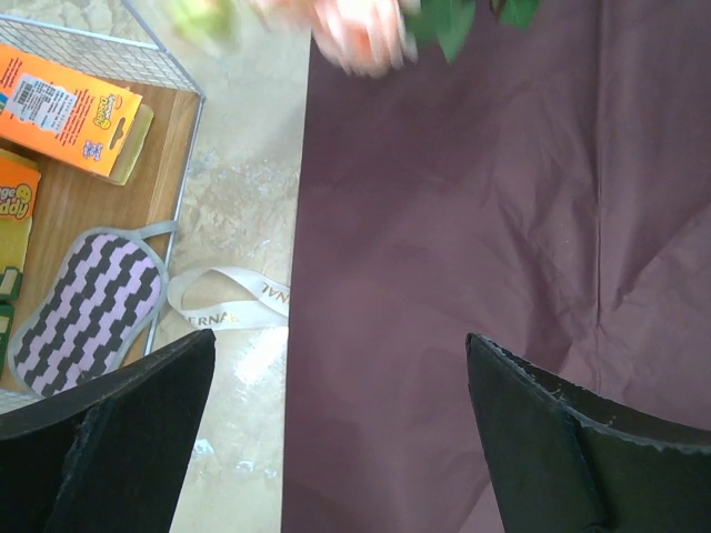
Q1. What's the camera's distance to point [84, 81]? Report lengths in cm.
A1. 33.8 centimeters

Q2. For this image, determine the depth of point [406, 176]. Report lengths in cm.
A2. 39.2 centimeters

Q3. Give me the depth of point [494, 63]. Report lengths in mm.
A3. 399 millimeters

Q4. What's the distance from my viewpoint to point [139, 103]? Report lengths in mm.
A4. 335 millimeters

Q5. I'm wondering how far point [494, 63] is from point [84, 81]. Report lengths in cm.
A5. 35.0 centimeters

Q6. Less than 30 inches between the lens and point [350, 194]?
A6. yes

